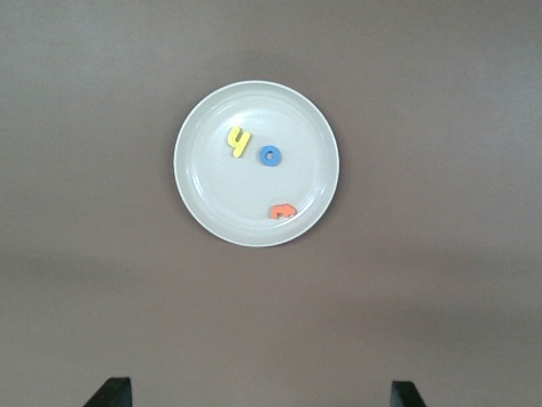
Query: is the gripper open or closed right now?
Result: The gripper is open, with its two fingers well apart.
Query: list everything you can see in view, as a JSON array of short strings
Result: ["round white plate", "yellow letter-like piece", "blue ring-shaped piece", "orange letter-like piece", "two dark gripper tips", "grey-brown surface"]
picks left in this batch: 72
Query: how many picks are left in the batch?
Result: There are 72 picks left in the batch.
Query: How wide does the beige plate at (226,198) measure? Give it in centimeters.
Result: My estimate is 20.0cm.
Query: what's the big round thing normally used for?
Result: It's a plate, normally used for serving or eating food.
